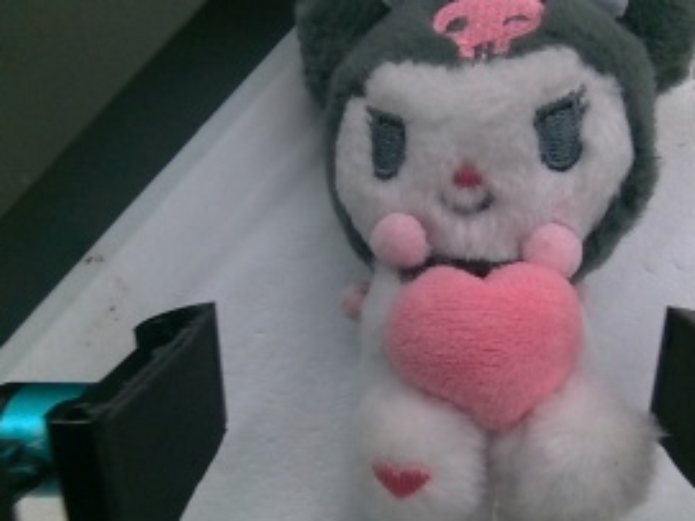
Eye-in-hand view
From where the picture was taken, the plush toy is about 0.09 m away.
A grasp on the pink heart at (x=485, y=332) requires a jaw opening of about 0.03 m.
